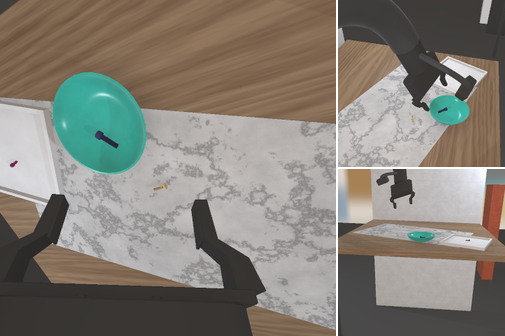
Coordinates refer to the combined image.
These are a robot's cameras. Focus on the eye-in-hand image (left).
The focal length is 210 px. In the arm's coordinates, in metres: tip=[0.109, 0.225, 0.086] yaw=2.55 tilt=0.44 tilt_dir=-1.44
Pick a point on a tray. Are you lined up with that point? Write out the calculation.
Tray: pixel (8, 142)
Going straight down, the gripper lands at: (176, 129)
Error right in the picture: about -0.313 m
Error up in the picture: about -0.070 m
Picture right, in the arm's axes = (cos(yaw), sin(yaw)) = (cos(2.55), sin(2.55)) = (-0.830, 0.558)
Picture up, in the arm's axes = (-sin(yaw), cos(yaw)) = (-0.558, -0.830)
Move = error right * picture right + error up * picture up = -0.313 * (-0.830, 0.558) + (-0.070) * (-0.558, -0.830) = (0.299, -0.117) m
Goal = tip + move = (0.109, 0.225) + (0.299, -0.117) = (0.408, 0.108) m
Length of the move = sqrt(0.299^2 + (-0.117)^2) = 0.321 m
Lined up (within 0.02 m)? 0.321 >= 0.02, so no
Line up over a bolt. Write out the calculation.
Bolt: pixel (163, 186)
Going straight down, the gripper lands at: (176, 129)
Error right in the picture: about -0.010 m
Error up in the picture: about -0.091 m
Picture right, in the arm's axes = (cos(yaw), sin(yaw)) = (cos(2.55), sin(2.55)) = (-0.830, 0.558)
Picture up, in the arm's axes = (-sin(yaw), cos(yaw)) = (-0.558, -0.830)
Move = error right * picture right + error up * picture up = -0.010 * (-0.830, 0.558) + (-0.091) * (-0.558, -0.830) = (0.059, 0.070) m
Goal = tip + move = (0.109, 0.225) + (0.059, 0.070) = (0.168, 0.295) m
Length of the move = sqrt(0.059^2 + 0.070^2) = 0.092 m
Lined up to begin with (within 0.02 m)? 0.092 >= 0.02, so no
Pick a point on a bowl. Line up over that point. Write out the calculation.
Bowl: pixel (104, 114)
Going straight down, the gripper lands at: (176, 129)
Error right in the picture: about -0.106 m
Error up in the picture: about 0.009 m
Picture right, in the arm's axes = (cos(yaw), sin(yaw)) = (cos(2.55), sin(2.55)) = (-0.830, 0.558)
Picture up, in the arm's axes = (-sin(yaw), cos(yaw)) = (-0.558, -0.830)
Move = error right * picture right + error up * picture up = -0.106 * (-0.830, 0.558) + 0.009 * (-0.558, -0.830) = (0.083, -0.067) m
Goal = tip + move = (0.109, 0.225) + (0.083, -0.067) = (0.192, 0.158) m
Length of the move = sqrt(0.083^2 + (-0.067)^2) = 0.107 m
Lined up to begin with (within 0.02 m)? 0.107 >= 0.02, so no
